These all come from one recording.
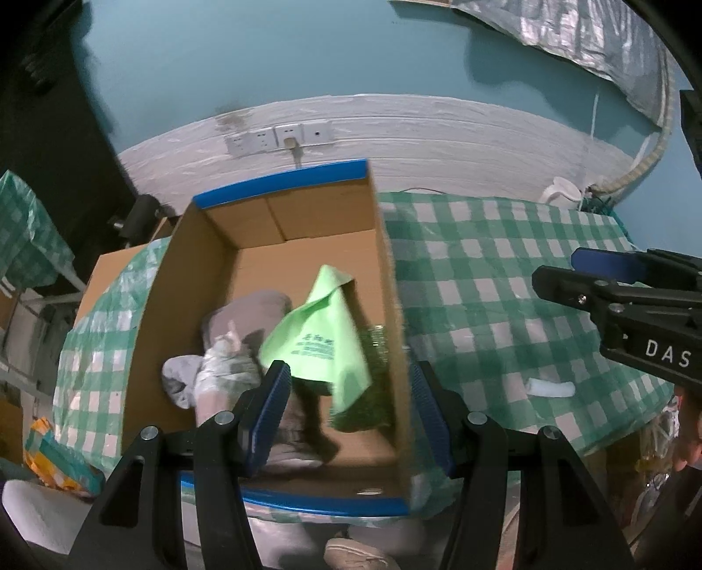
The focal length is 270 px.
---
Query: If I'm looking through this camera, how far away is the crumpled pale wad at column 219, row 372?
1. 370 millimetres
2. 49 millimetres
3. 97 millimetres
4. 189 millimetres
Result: 4
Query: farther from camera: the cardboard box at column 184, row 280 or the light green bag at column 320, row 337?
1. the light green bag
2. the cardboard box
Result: 2
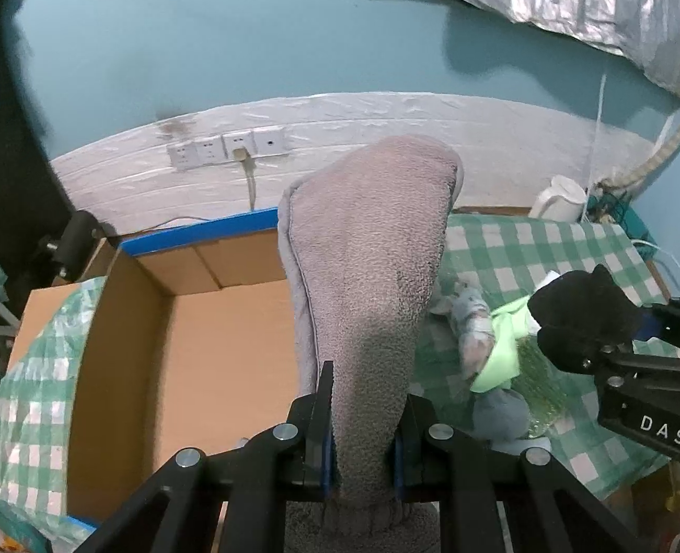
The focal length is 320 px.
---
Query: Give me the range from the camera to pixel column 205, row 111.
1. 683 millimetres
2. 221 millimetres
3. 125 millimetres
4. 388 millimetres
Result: 1
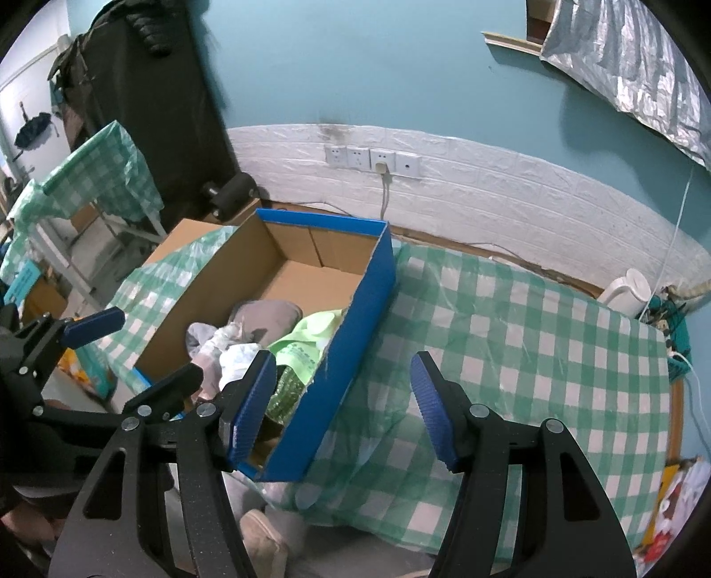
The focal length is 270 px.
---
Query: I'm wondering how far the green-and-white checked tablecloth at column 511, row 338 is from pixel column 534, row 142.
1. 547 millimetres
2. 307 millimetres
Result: 1
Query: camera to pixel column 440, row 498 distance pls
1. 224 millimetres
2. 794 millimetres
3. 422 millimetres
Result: 1
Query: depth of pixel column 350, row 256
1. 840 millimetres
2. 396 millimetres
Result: 2
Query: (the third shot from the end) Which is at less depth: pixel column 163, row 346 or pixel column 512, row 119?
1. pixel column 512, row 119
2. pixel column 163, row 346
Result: 2
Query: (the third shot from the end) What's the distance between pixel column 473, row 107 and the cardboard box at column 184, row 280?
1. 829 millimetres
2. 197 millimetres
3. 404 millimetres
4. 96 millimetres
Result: 1
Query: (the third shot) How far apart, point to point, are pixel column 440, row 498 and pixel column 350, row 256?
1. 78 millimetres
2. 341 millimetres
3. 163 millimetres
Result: 2
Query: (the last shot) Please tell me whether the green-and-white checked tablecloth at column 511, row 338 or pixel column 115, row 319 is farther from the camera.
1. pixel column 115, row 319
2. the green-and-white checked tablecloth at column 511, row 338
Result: 2
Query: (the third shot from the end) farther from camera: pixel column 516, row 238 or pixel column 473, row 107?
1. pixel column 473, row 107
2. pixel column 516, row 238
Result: 1
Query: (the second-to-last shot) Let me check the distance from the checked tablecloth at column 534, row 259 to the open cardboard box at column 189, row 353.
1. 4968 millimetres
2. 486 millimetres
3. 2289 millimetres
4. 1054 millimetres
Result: 2
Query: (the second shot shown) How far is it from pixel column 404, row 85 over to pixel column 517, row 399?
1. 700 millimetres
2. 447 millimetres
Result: 1
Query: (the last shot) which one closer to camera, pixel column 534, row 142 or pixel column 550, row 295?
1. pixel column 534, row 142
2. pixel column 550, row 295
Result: 2
